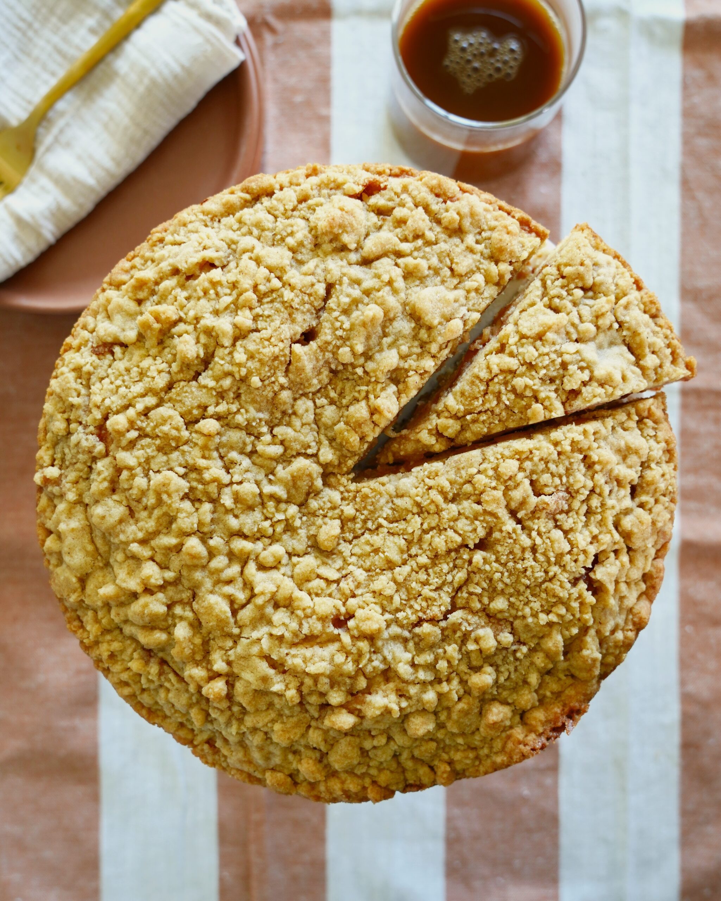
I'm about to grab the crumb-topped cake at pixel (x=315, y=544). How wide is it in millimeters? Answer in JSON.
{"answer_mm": 232}
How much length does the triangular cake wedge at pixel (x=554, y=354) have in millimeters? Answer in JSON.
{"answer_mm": 115}
